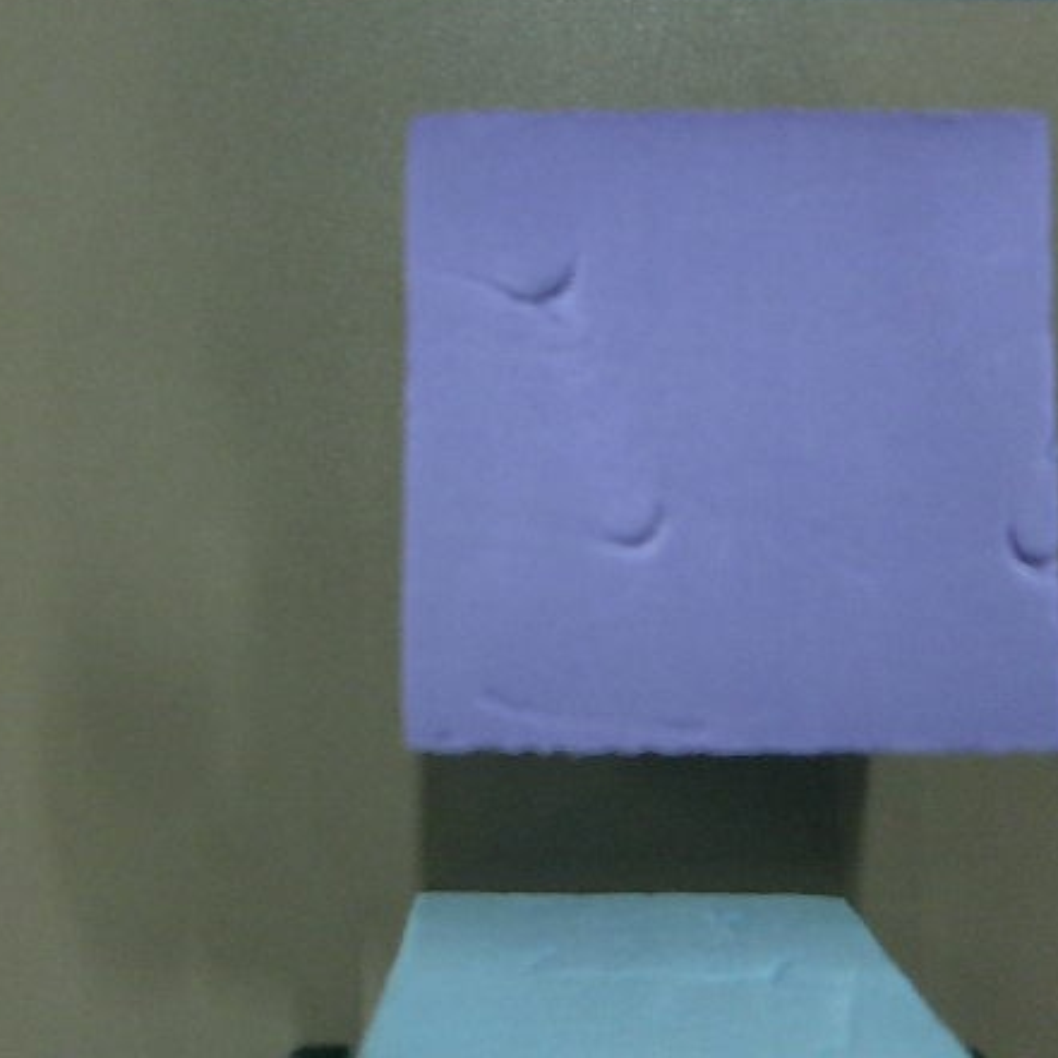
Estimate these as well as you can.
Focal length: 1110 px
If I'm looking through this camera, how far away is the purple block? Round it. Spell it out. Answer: Four inches
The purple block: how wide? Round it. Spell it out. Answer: Two inches
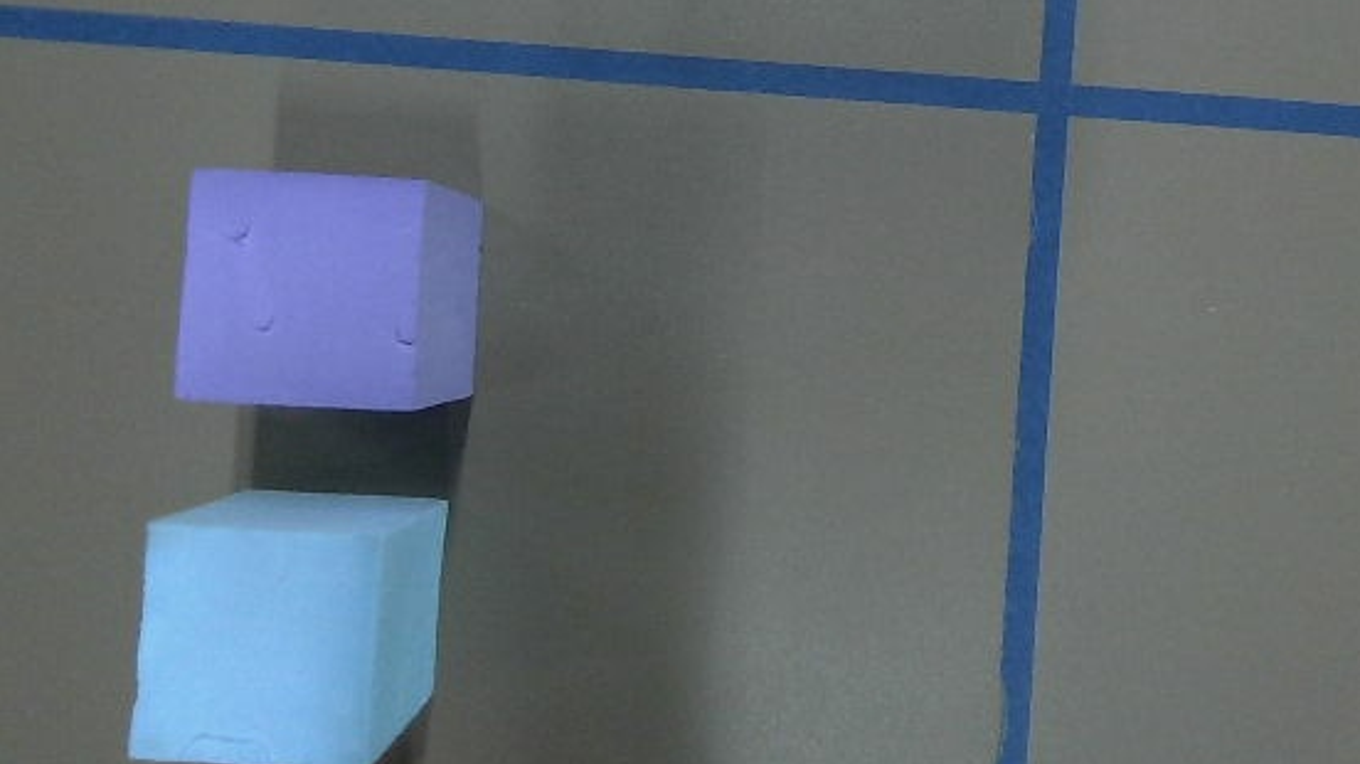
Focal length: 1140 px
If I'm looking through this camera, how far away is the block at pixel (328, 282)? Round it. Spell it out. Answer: Twelve inches
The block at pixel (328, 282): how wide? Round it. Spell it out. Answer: Three inches
